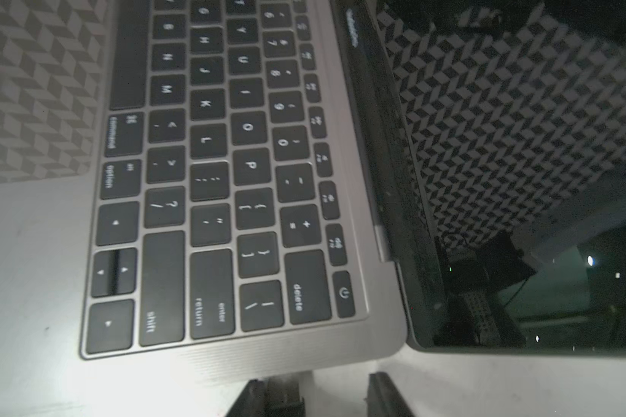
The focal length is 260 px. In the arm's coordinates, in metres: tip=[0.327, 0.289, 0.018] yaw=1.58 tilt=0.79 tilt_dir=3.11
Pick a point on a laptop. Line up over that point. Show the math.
Laptop: pixel (13, 237)
Spot straight below the gripper: (290, 379)
Offset right in the picture ≈ -0.111 m
Offset up in the picture ≈ 0.048 m
Picture right, in the arm's axes = (cos(yaw), sin(yaw)) = (cos(1.58), sin(1.58)) = (-0.009, 1.000)
Picture up, in the arm's axes = (-sin(yaw), cos(yaw)) = (-1.000, -0.009)
Move = offset right · picture right + offset up · picture up = -0.111 · (-0.009, 1.000) + 0.048 · (-1.000, -0.009) = (-0.047, -0.111) m
Target = tip + move = (0.327, 0.289) + (-0.047, -0.111) = (0.280, 0.178) m
Length of the move = √((-0.047)² + (-0.111)²) = 0.121 m
Lined up before moving (within 0.02 m)? 0.121 ≥ 0.02, so no
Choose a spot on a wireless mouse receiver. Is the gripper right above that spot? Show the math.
Wireless mouse receiver: pixel (285, 411)
Spot straight below the gripper: (290, 379)
Offset right in the picture ≈ -0.001 m
Offset up in the picture ≈ -0.010 m
Picture right, in the arm's axes = (cos(yaw), sin(yaw)) = (cos(1.58), sin(1.58)) = (-0.009, 1.000)
Picture up, in the arm's axes = (-sin(yaw), cos(yaw)) = (-1.000, -0.009)
Move = offset right · picture right + offset up · picture up = -0.001 · (-0.009, 1.000) + (-0.010) · (-1.000, -0.009) = (0.010, -0.001) m
Target = tip + move = (0.327, 0.289) + (0.010, -0.001) = (0.337, 0.288) m
Length of the move = √(0.010² + (-0.001)²) = 0.010 m
Lined up (within 0.02 m)? 0.010 < 0.02, so yes
